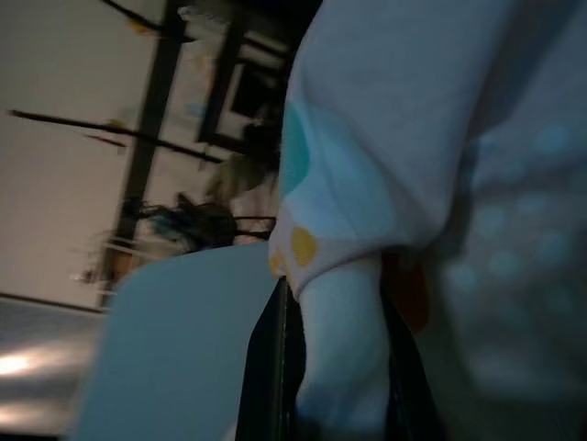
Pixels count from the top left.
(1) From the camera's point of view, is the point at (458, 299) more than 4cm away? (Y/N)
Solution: Y.
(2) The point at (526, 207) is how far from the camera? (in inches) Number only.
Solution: 3.5
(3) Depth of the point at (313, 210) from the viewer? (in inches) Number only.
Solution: 2.9
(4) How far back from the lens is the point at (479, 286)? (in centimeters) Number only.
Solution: 9.2
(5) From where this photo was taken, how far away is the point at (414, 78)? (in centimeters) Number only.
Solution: 8.3
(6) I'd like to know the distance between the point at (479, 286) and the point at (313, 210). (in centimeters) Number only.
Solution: 4.9
